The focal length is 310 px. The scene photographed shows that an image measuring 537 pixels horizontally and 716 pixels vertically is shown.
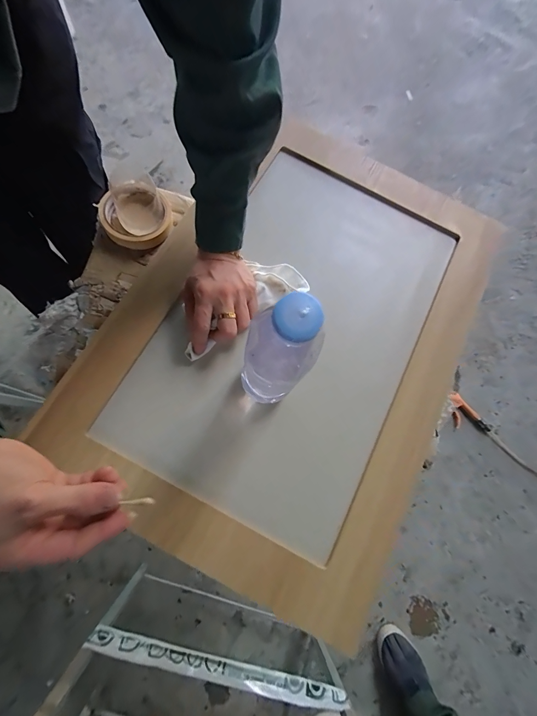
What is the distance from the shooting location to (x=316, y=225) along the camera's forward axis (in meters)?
0.472

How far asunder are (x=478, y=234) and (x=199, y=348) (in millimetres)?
439

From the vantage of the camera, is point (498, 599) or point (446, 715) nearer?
point (446, 715)

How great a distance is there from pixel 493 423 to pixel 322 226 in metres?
0.980

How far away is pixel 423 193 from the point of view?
0.477 m

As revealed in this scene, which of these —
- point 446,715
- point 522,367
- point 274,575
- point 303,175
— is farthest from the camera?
point 522,367

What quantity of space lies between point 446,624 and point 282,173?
1.233 m

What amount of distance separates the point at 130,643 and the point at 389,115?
1967mm

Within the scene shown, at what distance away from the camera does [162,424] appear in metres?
0.363

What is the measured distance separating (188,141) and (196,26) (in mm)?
85

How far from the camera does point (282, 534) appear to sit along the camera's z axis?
0.341 m

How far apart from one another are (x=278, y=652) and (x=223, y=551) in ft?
2.539

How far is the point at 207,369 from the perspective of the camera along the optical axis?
15.26 inches

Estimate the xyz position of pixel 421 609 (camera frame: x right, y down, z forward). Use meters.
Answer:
(0.444, 0.730, 0.901)

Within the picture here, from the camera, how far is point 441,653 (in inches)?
34.45

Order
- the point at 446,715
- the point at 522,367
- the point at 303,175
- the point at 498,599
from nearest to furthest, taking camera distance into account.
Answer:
the point at 303,175 < the point at 446,715 < the point at 498,599 < the point at 522,367

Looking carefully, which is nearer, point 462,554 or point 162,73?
point 462,554

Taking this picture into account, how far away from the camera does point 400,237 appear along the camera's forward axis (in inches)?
17.85

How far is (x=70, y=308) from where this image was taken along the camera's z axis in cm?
39.5

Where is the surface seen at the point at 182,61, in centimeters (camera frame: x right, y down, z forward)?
(-6.8, -23.7, 24.8)

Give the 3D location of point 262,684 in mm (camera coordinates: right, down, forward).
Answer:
(-12, 609, 579)

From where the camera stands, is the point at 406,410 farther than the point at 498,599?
No

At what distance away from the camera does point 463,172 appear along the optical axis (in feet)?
4.506
